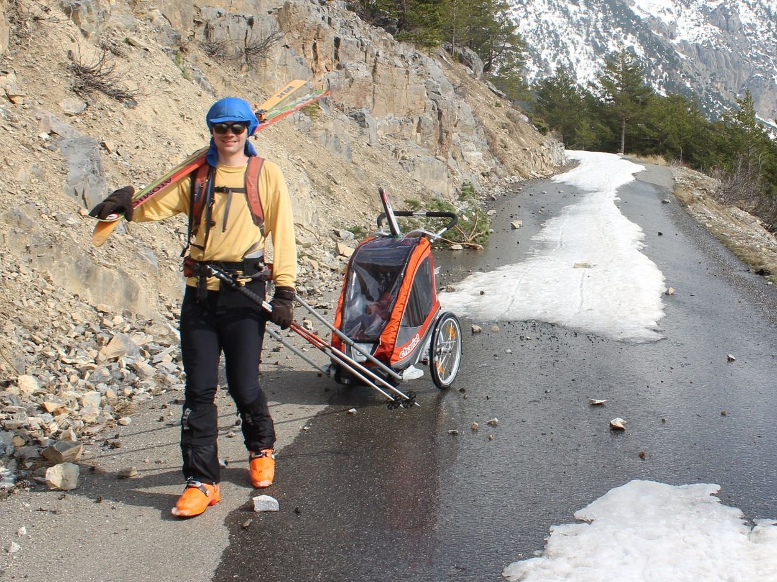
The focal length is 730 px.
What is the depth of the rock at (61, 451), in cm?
486.7
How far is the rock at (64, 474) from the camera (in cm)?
453.9
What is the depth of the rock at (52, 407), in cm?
559.4
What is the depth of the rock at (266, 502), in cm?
439.1
